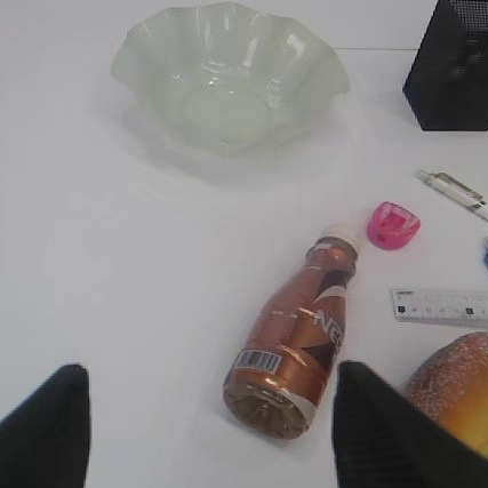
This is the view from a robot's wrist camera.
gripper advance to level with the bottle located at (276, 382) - 17 cm
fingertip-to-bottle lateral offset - 4 cm to the right
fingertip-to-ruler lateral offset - 16 cm to the right
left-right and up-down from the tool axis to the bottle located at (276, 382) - 4 cm to the right and 11 cm down
